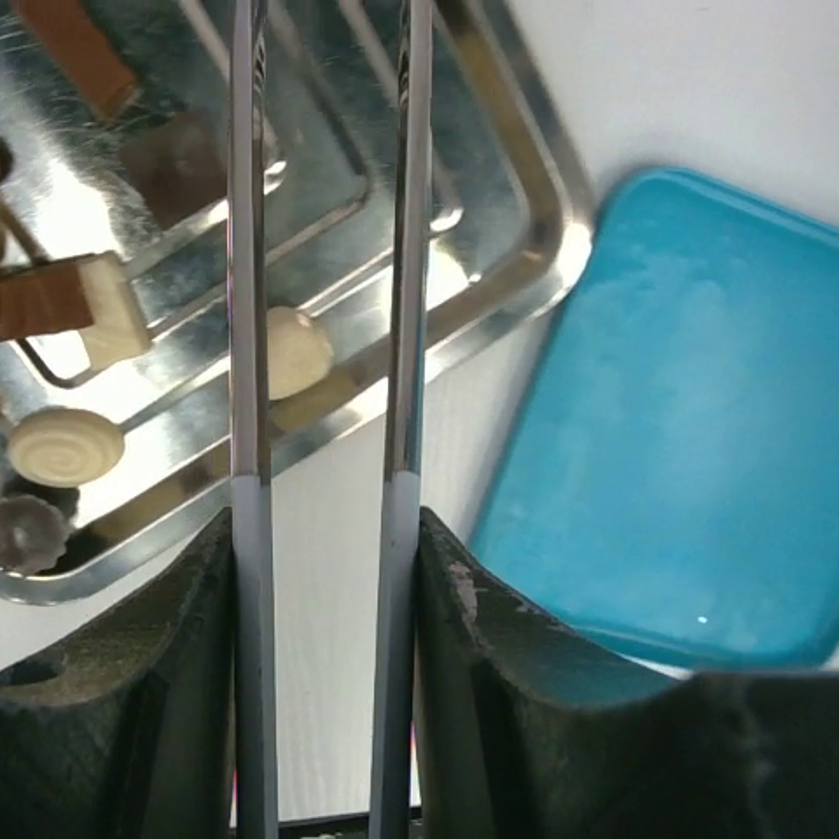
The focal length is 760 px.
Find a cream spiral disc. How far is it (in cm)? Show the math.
Pixel: (65, 450)
Edge pixels: (7, 447), (123, 447)
Apparent size = 123 - 7 = 116 px
True size ≈ 3.8 cm
Distance = focal length × true size / apparent size = 760 × 3.8 / 116 = 24.9 cm
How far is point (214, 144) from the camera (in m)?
0.231
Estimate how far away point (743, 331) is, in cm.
29.3
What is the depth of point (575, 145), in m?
0.264
